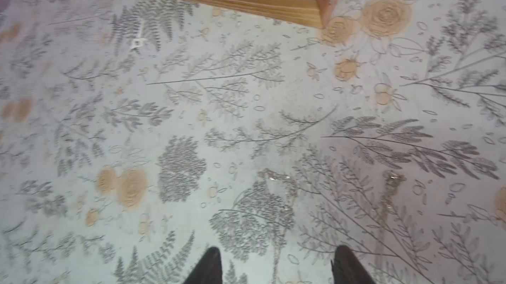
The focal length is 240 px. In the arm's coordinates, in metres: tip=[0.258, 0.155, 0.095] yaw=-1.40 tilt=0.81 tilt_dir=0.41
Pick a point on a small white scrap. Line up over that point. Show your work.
Small white scrap: pixel (138, 42)
Where the gripper would land: (305, 235)
Offset right in the image: about -0.192 m
Offset up in the image: about 0.190 m
Image right, in the arm's axes = (cos(yaw), sin(yaw)) = (cos(-1.40), sin(-1.40)) = (0.170, -0.985)
Image up, in the arm's axes = (-sin(yaw), cos(yaw)) = (0.985, 0.170)
Move = offset right * image right + offset up * image up = -0.192 * (0.170, -0.985) + 0.190 * (0.985, 0.170) = (0.155, 0.221) m
Target = tip + move = (0.258, 0.155) + (0.155, 0.221) = (0.413, 0.376) m
Distance to move = sqrt(0.155^2 + 0.221^2) = 0.270 m
Lined up to begin with (within 0.02 m)? 0.270 >= 0.02, so no
